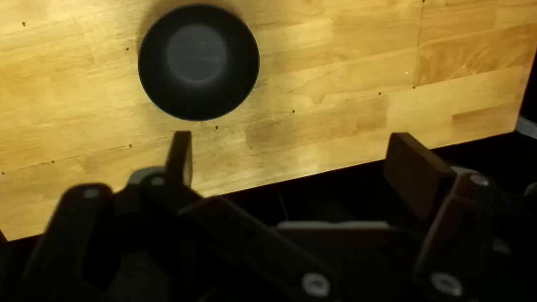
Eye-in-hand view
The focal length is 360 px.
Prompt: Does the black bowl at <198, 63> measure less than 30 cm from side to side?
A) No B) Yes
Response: B

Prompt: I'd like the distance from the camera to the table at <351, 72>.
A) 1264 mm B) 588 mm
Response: B

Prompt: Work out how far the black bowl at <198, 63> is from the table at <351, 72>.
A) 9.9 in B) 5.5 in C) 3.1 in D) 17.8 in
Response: A

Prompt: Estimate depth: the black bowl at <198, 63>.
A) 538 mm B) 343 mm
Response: A

